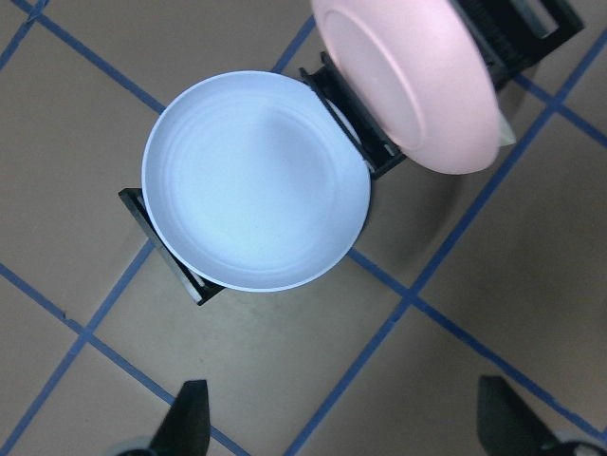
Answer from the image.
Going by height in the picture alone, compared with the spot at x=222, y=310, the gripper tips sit lower.
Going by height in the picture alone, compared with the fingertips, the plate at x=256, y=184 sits higher.
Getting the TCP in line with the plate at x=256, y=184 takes 5.7 centimeters left and 7.3 centimeters up.
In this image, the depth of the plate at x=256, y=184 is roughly 39.0 centimeters.
